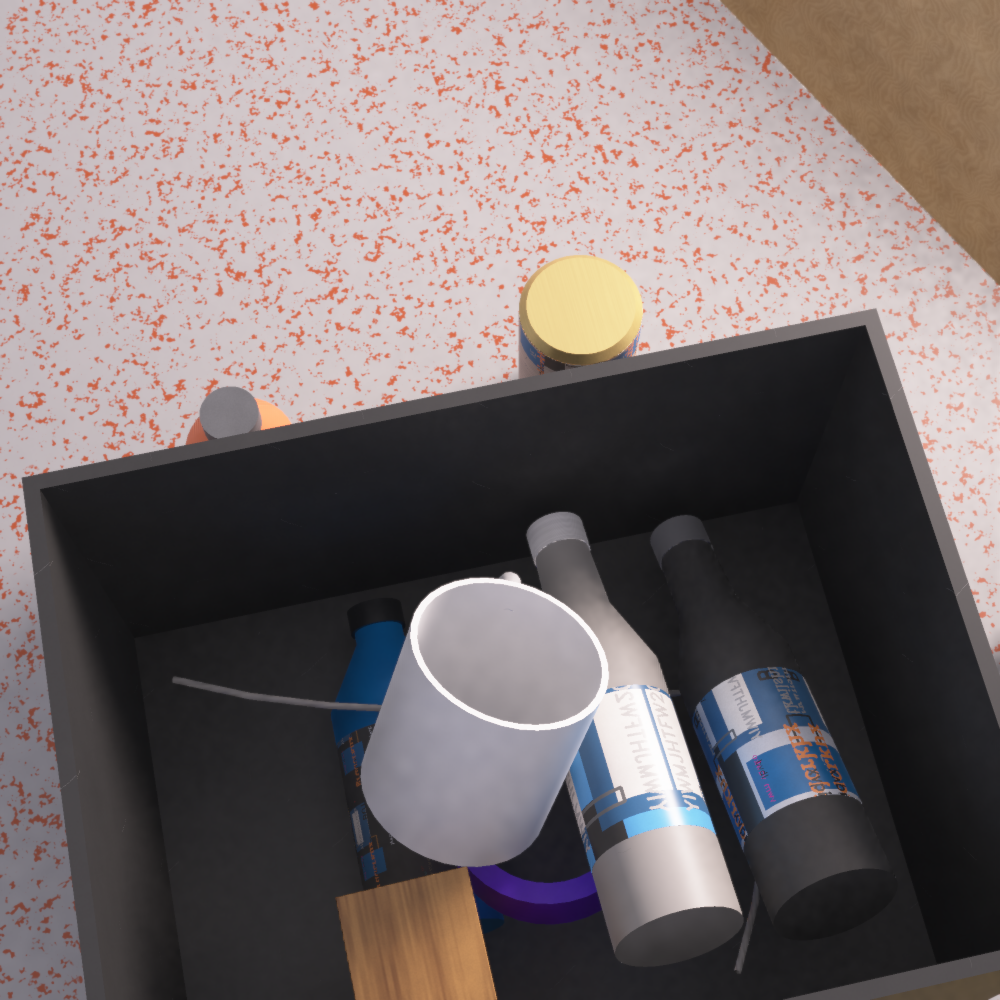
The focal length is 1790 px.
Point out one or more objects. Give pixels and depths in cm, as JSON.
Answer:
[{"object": "mug", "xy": [466, 756], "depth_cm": 77.5}]

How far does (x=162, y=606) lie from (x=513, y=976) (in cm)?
27.1

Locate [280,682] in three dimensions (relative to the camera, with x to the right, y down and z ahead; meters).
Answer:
(-0.122, 0.101, 0.992)

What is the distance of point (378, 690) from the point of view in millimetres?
921

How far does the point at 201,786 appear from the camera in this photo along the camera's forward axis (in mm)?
970

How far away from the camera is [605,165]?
1122 millimetres

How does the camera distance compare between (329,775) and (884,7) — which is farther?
(884,7)

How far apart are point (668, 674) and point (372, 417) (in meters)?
0.27

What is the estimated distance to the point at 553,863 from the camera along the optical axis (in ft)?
3.13

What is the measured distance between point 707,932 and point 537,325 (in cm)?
32.6

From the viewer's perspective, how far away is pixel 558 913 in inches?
33.64

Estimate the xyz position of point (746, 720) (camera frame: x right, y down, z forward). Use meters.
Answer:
(0.117, 0.105, 0.851)

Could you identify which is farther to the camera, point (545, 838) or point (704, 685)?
point (545, 838)

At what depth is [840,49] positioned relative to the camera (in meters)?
1.33

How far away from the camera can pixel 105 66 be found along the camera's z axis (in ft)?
3.78

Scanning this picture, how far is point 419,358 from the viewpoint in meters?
1.07

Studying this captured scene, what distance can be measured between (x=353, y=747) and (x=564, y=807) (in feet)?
0.41

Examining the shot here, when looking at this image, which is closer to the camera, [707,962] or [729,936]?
[729,936]
